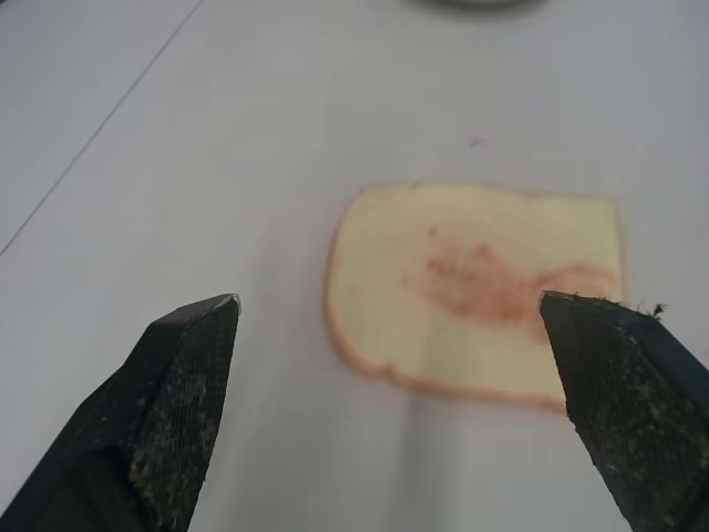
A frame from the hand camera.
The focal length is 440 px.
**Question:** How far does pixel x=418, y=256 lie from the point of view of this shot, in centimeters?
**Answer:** 20.5

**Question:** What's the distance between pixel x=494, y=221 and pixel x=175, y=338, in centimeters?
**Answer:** 17.7

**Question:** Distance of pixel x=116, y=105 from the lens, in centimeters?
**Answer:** 27.9

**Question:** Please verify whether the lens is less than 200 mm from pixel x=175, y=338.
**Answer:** yes

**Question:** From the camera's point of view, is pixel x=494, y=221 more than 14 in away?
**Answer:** no

